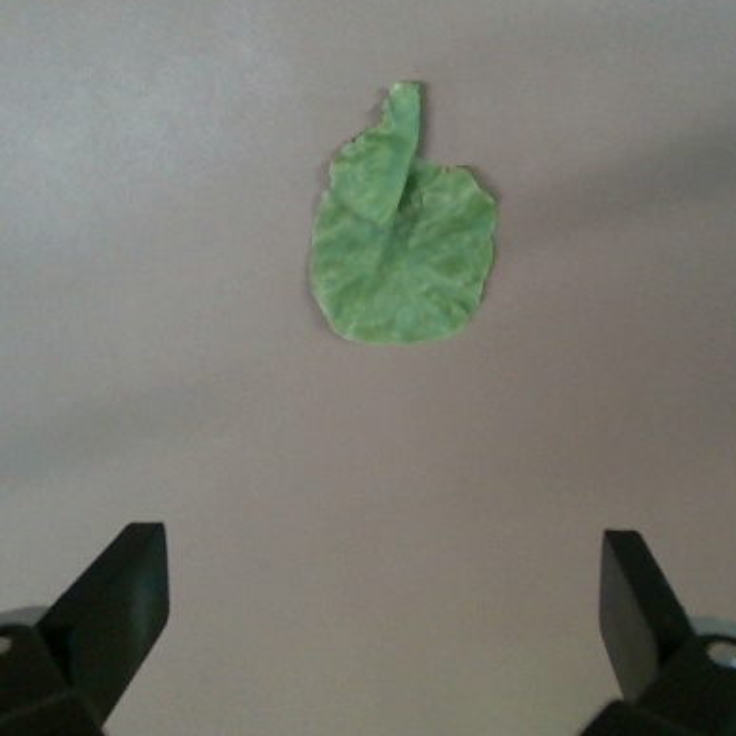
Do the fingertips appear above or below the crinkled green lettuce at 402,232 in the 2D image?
In the 2D image, the fingertips are below the crinkled green lettuce at 402,232.
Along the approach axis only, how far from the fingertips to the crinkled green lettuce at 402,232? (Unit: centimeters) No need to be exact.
About 26 centimeters along the axis.
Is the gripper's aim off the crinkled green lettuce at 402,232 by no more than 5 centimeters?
No.
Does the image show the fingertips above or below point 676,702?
The fingertips appear above point 676,702 in the image.
